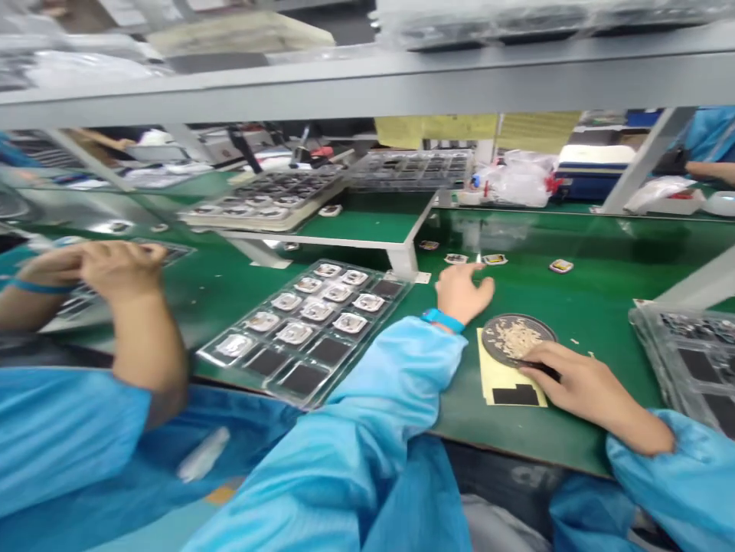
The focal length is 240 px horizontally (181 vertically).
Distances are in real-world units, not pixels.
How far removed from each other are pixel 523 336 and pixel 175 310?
27.64 inches

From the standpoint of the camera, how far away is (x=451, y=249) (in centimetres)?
85.5

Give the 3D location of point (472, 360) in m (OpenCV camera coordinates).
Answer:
(0.163, 0.177, 0.349)

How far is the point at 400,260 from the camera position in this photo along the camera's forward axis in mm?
456

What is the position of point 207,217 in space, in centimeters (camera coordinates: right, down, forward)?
(-28.7, -14.6, 54.1)

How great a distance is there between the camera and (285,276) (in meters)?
0.71

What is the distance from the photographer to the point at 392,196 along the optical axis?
0.62m

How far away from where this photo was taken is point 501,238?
2.605ft

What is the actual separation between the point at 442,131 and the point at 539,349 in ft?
2.22

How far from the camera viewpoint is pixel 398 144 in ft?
2.09

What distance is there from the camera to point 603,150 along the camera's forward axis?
0.57 m

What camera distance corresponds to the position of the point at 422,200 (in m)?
0.61

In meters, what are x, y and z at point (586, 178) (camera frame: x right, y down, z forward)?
(0.686, -0.417, 0.604)

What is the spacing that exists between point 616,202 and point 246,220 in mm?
902

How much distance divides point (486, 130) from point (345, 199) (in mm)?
402

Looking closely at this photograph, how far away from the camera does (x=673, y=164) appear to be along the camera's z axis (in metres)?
0.47

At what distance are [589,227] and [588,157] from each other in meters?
0.27
